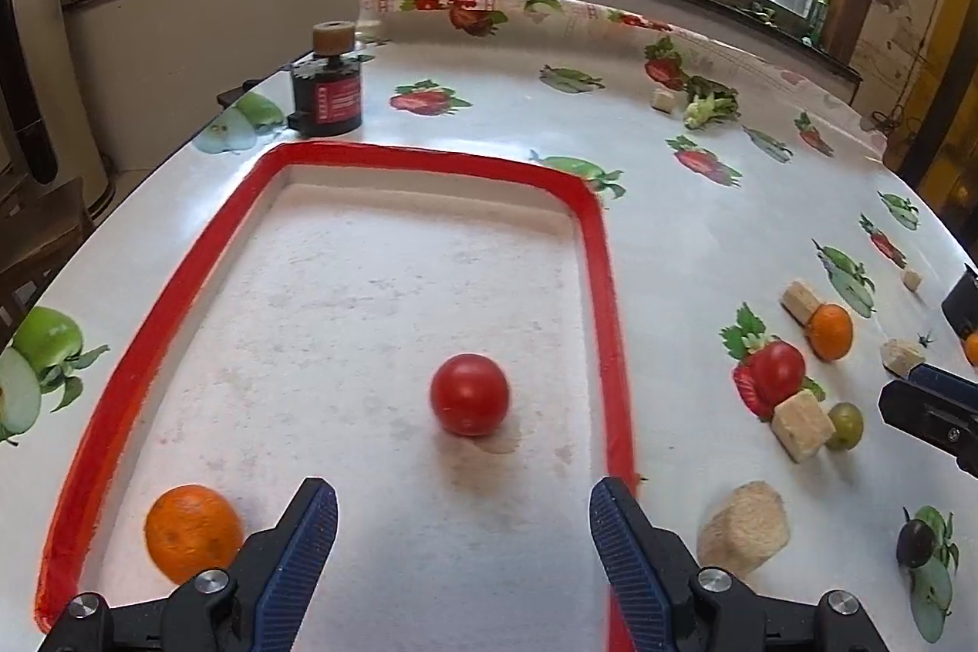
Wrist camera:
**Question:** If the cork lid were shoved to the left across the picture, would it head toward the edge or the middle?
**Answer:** the edge

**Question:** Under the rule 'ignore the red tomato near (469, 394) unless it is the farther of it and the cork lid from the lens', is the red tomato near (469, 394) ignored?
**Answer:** yes

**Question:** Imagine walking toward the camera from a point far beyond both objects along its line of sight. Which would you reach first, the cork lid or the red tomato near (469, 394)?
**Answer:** the cork lid

